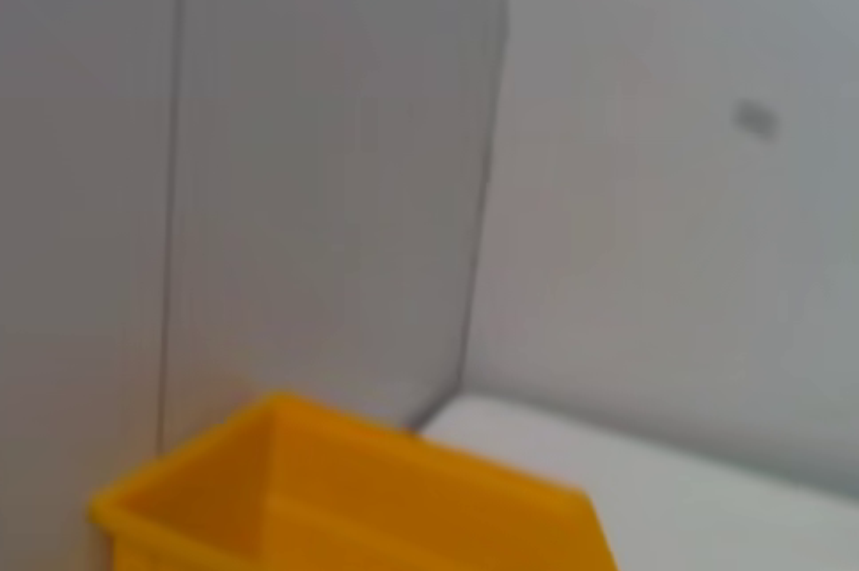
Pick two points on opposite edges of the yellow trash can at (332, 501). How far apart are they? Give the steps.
True size ≈ 22.7 cm
Endpoints: (93, 501), (588, 501)
Size in pixels = 588 − 93 = 495 px
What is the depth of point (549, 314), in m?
0.88
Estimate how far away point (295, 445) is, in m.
0.58
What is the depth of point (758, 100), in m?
0.79
